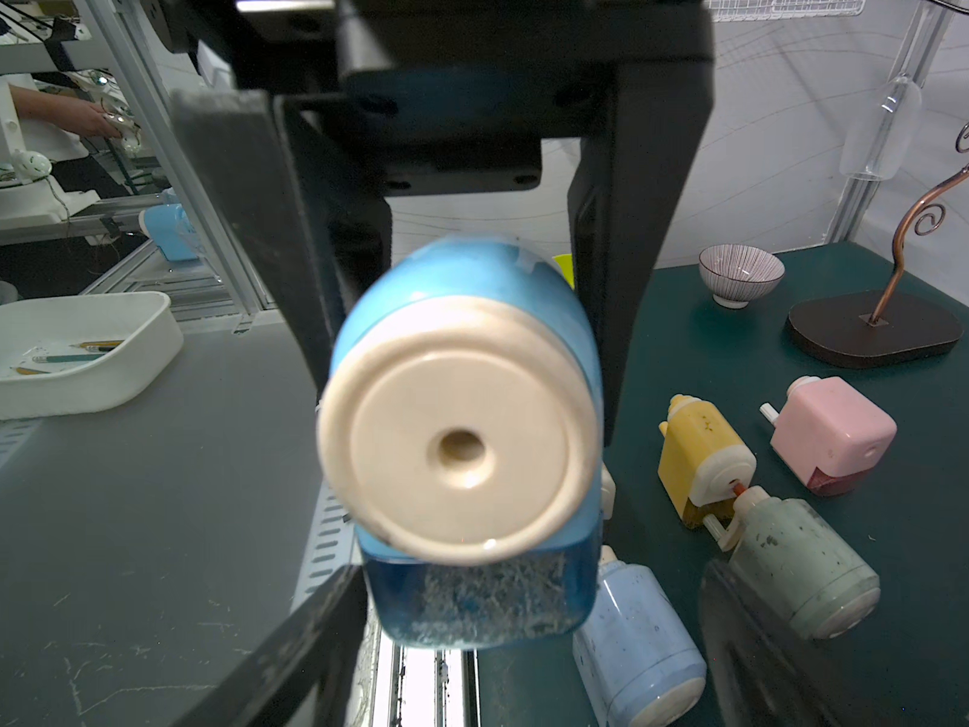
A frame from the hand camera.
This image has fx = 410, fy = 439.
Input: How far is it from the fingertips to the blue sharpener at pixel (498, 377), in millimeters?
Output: The fingertips are 60 millimeters from the blue sharpener at pixel (498, 377).
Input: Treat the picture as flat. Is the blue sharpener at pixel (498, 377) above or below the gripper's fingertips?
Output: In the picture, the blue sharpener at pixel (498, 377) is above the gripper's fingertips.
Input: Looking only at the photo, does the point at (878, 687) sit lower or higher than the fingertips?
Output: In the photo, the point at (878, 687) appears lower than the fingertips.
